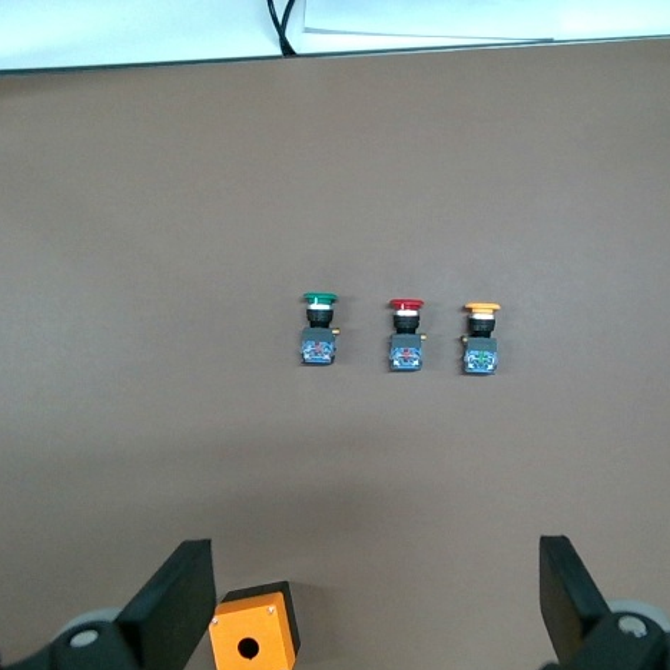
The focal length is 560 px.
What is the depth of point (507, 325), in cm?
63.7
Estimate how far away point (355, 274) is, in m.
0.635
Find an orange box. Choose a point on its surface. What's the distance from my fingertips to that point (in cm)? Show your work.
Where the fingertips would meet: pixel (376, 547), depth ≈ 16.4 cm
Orange box: pixel (255, 640), depth ≈ 57.0 cm
Forward = object depth − fingertip depth = 57.0 − 16.4 = 40.6 cm
Right of the fingertips ≈ -15.2 cm
Down from the fingertips ≈ 24.6 cm
Distance = √(forward² + right² + down²) = √(40.6² + (-15.2)² + 24.6²) = 49.8 cm
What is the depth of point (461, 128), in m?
0.636
